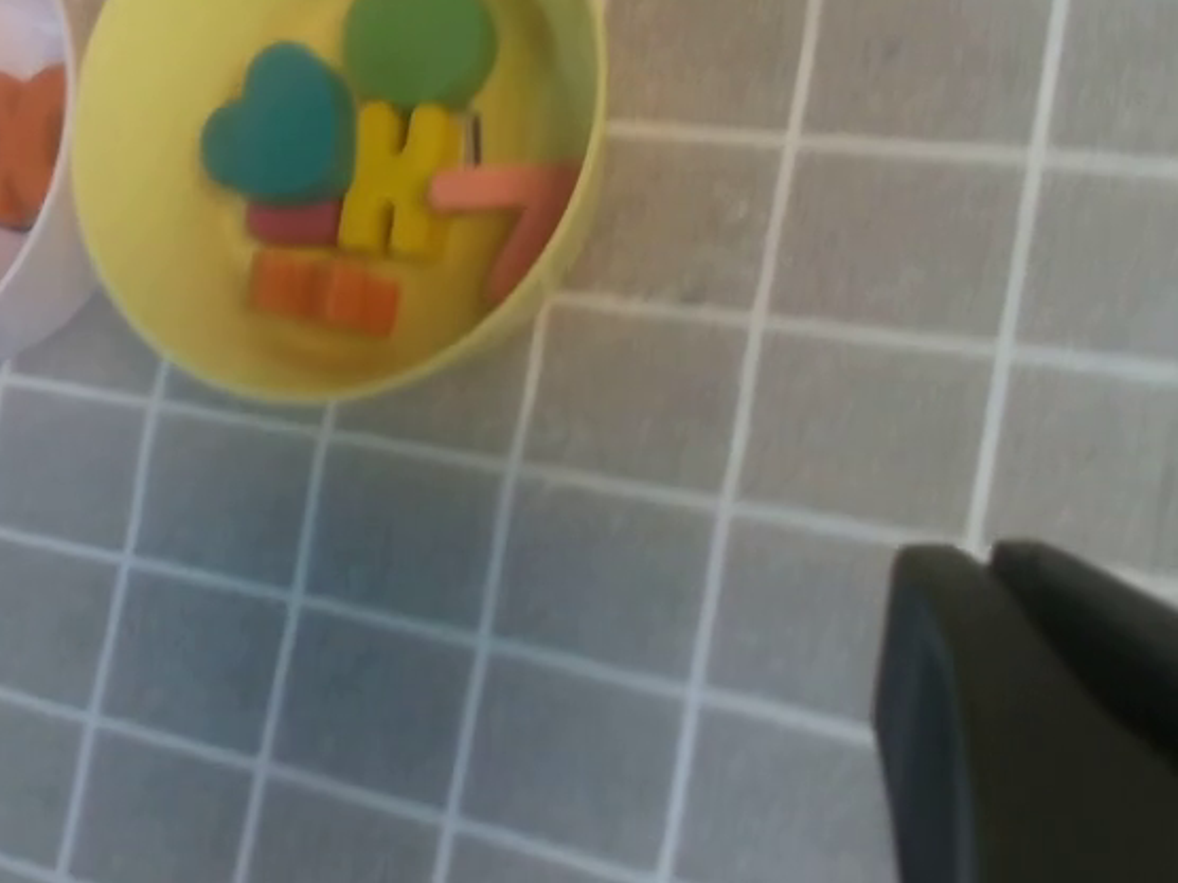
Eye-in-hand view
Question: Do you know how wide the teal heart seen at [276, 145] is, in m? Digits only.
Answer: 0.035

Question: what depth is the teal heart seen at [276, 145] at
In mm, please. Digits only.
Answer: 289

